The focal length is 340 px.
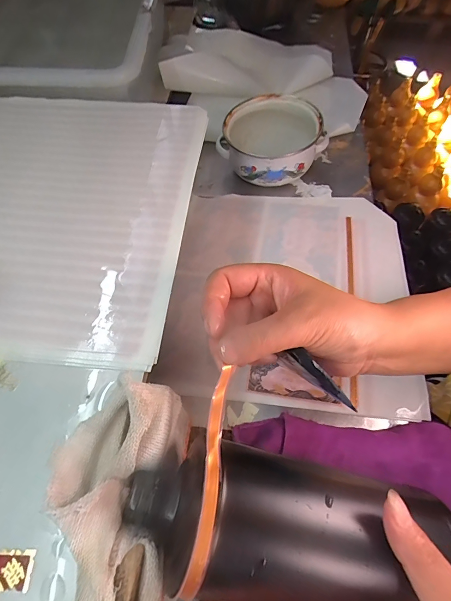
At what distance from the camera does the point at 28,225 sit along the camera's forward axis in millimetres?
301

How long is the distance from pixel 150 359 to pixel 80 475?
81mm

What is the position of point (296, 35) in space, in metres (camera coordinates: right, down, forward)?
(0.148, -0.555, 0.711)

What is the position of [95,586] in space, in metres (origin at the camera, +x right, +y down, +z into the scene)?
(-0.061, 0.133, 0.158)

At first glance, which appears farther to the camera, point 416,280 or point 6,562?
point 416,280

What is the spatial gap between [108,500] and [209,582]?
65 millimetres

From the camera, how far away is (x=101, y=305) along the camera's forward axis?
0.853ft

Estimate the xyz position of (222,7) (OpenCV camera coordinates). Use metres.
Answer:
(-0.007, -0.645, 0.747)

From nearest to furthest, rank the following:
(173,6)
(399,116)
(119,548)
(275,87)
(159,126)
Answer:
(119,548) < (159,126) < (275,87) < (173,6) < (399,116)

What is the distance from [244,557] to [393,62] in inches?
88.87

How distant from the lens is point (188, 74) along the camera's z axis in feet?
1.797

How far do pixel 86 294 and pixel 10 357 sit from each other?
0.068 metres

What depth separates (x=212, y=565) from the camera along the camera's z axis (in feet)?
0.565

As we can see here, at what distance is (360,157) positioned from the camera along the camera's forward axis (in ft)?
1.713

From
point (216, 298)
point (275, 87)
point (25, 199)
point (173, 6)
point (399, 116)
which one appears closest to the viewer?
point (216, 298)

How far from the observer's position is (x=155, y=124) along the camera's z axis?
36.1cm

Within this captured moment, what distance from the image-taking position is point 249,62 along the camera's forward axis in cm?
61.7

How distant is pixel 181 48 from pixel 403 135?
865mm

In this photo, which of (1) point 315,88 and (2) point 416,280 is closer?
(1) point 315,88

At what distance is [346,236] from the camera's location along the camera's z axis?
0.440 m

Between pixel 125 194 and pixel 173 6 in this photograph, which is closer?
pixel 125 194

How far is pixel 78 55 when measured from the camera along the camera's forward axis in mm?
564

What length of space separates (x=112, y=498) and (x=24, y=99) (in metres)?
0.429
